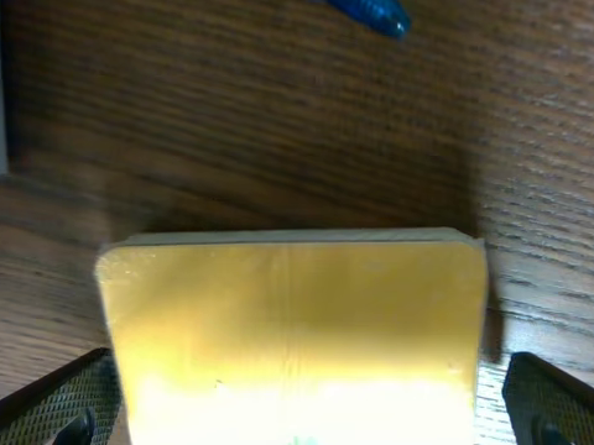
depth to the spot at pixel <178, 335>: 86 millimeters
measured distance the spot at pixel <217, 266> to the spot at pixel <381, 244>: 34 millimeters
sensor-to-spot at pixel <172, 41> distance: 83 millimeters
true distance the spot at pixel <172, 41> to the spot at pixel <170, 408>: 79 millimeters
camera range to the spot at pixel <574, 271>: 92 millimeters
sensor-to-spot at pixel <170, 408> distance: 91 millimeters
